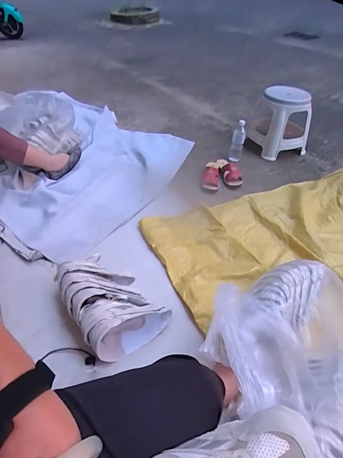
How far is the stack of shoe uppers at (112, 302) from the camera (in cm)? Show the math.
Edge pixels: (88, 257), (140, 348)
Physical size ≈ 30.6 cm
Apparent size = √((140 - 88)² + (348 - 257)²) = 105 px
Focal length ≈ 280 px
Depth = focal length × physical size / apparent size = 280 × 30.6 / 105 = 81.6 cm
